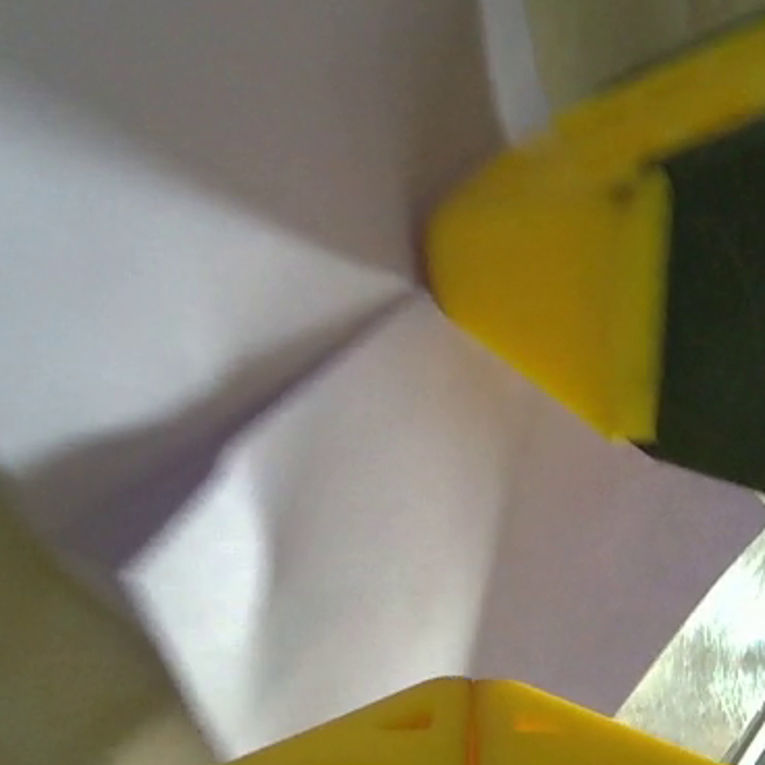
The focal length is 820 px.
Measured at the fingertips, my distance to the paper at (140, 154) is 0.075 m.
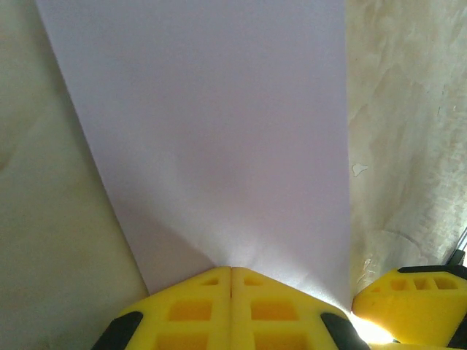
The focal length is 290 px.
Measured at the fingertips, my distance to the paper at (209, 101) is 0.058 m.
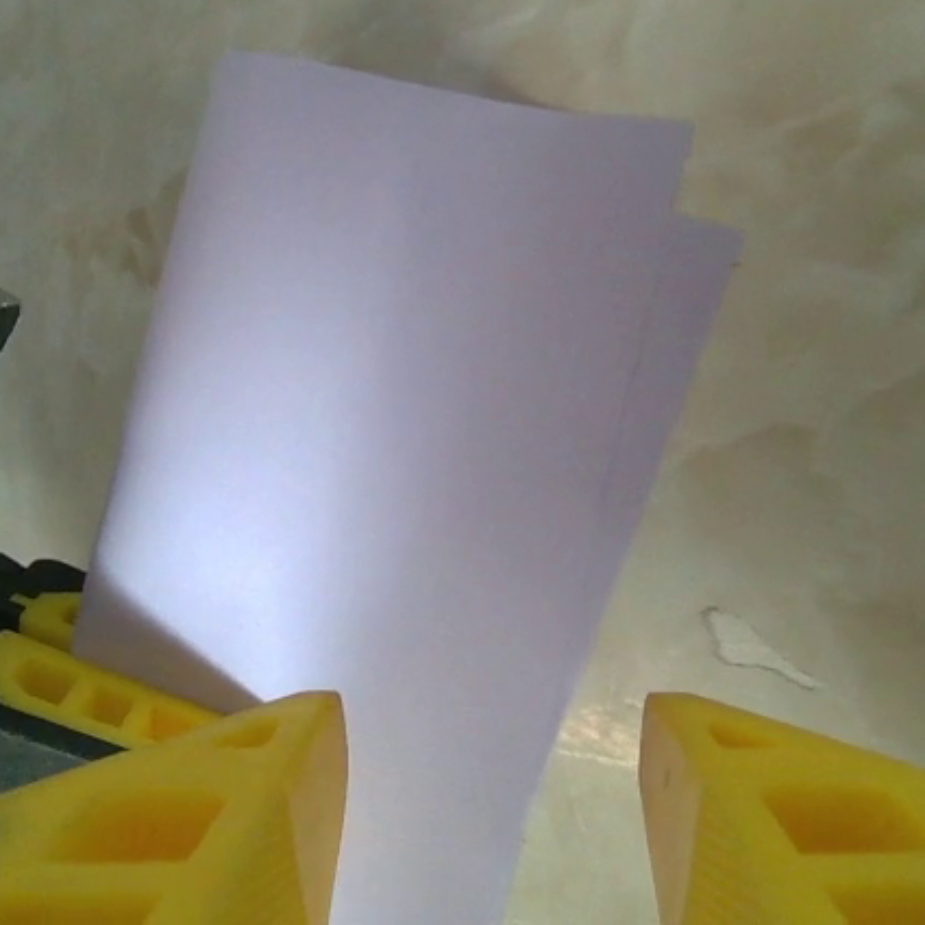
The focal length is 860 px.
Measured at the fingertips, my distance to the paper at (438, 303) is 0.072 m.
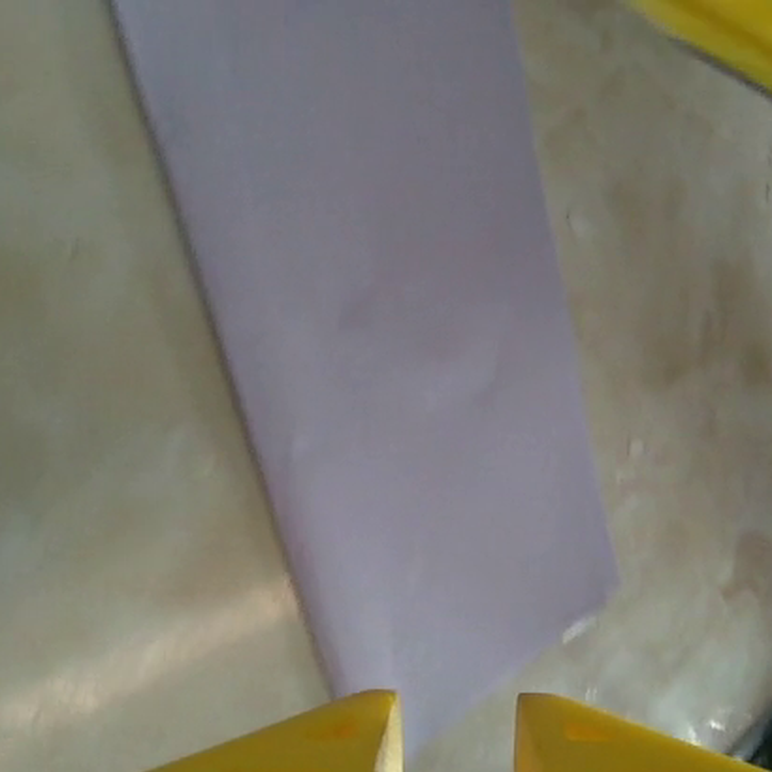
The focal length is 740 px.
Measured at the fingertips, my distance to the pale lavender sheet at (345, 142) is 0.118 m.
